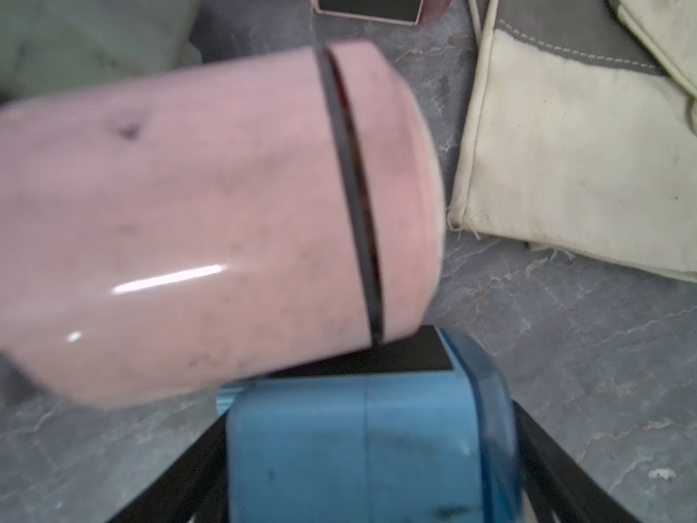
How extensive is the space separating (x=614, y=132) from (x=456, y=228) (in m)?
0.082

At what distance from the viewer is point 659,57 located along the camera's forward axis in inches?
4.69

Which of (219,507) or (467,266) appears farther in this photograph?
(467,266)

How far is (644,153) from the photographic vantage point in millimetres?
120

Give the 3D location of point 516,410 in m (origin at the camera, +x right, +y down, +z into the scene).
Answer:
(0.051, 0.042, 0.086)

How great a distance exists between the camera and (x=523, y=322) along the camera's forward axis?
122mm

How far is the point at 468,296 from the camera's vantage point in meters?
0.123

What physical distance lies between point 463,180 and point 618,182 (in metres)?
0.068

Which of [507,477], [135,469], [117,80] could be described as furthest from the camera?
[135,469]

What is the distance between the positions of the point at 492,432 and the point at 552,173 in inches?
4.18

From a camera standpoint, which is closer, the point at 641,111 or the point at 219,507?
the point at 219,507

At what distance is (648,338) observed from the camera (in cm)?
12.2

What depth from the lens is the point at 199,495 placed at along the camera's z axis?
0.237ft

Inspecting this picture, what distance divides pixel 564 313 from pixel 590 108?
0.281 ft

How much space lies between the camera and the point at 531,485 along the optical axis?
7.1 centimetres

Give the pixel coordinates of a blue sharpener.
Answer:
[365,444]

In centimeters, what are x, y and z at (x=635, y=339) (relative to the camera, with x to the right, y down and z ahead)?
(12.7, 3.2, 12.2)

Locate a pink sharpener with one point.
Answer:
[175, 217]

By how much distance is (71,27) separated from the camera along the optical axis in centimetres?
7.9
